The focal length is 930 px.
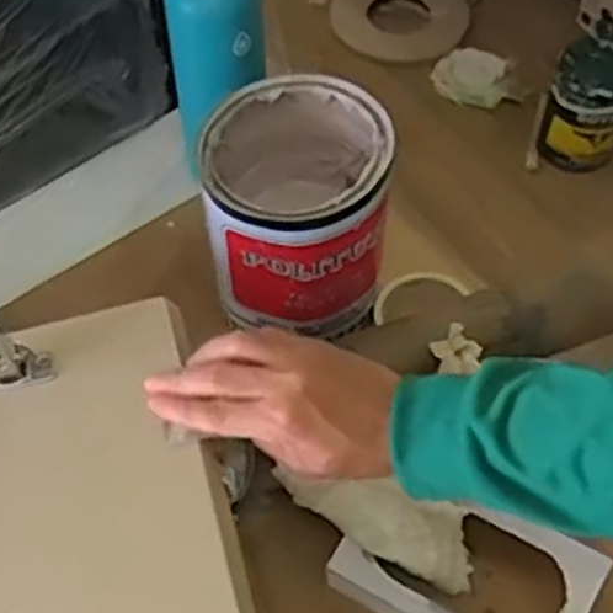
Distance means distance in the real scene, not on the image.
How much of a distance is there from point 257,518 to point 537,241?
1.337m

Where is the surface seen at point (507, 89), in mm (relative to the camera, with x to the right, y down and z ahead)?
(451, -486, 2179)

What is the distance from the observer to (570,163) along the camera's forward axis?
2070 millimetres

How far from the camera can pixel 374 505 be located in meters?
0.728

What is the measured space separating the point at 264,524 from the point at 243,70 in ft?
1.383

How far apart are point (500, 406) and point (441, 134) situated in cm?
169.1

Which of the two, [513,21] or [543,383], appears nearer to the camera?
[543,383]

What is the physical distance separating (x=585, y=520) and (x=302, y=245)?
12.84 inches

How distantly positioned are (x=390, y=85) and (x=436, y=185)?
0.405m

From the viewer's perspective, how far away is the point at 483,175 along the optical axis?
6.855ft

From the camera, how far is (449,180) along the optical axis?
1967 millimetres

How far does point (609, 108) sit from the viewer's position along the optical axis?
191.9 cm

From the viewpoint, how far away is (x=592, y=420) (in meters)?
0.500

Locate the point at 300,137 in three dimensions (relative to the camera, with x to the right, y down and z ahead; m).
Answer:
(-0.006, -0.156, 0.873)

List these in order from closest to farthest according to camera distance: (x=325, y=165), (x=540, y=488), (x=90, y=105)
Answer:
(x=540, y=488), (x=325, y=165), (x=90, y=105)

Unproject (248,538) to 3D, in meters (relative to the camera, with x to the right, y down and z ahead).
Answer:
(-0.049, 0.196, 0.768)

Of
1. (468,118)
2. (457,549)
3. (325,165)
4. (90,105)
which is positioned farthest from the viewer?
(468,118)

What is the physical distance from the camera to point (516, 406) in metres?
0.530

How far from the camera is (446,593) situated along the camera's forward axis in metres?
0.751

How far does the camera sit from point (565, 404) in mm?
512

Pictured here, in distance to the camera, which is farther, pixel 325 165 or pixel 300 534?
pixel 325 165

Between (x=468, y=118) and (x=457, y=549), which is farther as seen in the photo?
(x=468, y=118)

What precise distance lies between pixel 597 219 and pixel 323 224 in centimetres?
135.4
